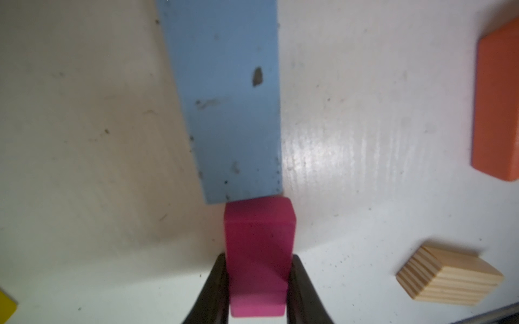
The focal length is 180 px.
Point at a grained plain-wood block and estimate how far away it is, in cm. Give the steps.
Position in the image: (442, 276)
Edge pixels: (444, 302), (455, 252)
Apparent span = √((455 - 444)² + (302 - 252)²) = 51 px
Real span ≈ 3.2 cm
Depth = focal length × real span / apparent span = 180 × 3.2 / 51 = 11.3 cm
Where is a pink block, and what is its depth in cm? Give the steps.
Position in the image: (260, 219)
Edge pixels: (226, 258), (292, 255)
Apparent span = √((292 - 226)² + (258 - 255)²) = 66 px
Real span ≈ 2.7 cm
Depth = focal length × real span / apparent span = 180 × 2.7 / 66 = 7.4 cm
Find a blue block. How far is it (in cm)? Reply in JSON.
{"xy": [231, 120], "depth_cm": 5.3}
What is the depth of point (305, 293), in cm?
6.7
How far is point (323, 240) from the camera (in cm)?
9.9
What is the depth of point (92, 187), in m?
0.07
